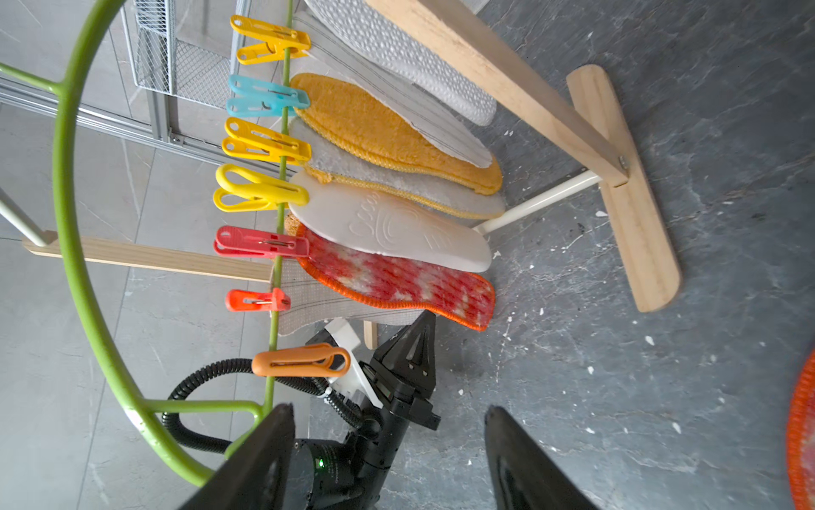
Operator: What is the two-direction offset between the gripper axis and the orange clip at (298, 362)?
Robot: 5.5 cm to the left and 3.7 cm down
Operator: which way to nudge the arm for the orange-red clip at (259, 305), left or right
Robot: Left
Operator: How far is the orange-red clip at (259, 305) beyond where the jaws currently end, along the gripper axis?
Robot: 7.0 cm
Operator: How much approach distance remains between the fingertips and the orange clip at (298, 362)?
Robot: 5.9 cm
